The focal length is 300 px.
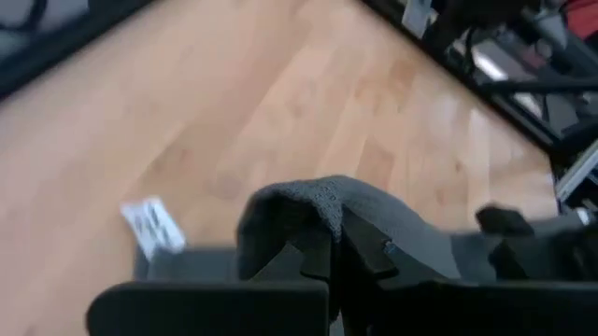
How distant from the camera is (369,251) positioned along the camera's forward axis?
7.0 cm

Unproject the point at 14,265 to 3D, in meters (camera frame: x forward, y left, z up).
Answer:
(0.198, 0.189, -0.063)

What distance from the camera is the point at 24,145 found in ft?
0.743

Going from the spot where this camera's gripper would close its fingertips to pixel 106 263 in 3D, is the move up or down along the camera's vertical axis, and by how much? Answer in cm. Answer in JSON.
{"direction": "down", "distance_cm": 4.9}

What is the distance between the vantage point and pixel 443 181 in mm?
444

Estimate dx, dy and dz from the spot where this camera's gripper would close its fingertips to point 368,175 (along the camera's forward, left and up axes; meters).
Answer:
(0.270, -0.074, 0.014)

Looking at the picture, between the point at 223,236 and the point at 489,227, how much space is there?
308 millimetres

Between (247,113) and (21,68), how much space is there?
0.190 meters

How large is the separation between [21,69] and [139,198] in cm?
13.8

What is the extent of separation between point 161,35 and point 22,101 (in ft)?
0.468

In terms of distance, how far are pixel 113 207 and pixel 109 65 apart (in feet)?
0.458

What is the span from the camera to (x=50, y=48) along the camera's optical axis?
0.841ft

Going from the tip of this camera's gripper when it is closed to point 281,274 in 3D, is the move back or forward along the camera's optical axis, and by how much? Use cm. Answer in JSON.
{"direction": "back", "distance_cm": 4.9}

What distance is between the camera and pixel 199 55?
13.17 inches

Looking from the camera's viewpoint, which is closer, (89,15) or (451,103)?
(89,15)

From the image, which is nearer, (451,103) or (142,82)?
(142,82)

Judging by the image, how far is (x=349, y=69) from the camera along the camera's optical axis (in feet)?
1.475

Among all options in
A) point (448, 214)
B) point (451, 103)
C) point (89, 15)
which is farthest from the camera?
point (451, 103)

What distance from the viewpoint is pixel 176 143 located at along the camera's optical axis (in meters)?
0.282

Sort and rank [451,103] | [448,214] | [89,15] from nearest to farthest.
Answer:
[89,15] → [448,214] → [451,103]

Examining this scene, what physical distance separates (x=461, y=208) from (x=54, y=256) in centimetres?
46.3

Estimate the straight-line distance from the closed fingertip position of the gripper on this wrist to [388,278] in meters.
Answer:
0.051

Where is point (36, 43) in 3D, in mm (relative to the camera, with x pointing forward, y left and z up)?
(253, 224, 108)

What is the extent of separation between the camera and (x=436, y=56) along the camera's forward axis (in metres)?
0.576

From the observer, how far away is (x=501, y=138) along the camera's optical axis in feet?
1.910

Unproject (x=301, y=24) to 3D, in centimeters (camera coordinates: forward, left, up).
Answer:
(43.9, 0.0, 21.3)

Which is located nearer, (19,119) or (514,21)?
(19,119)
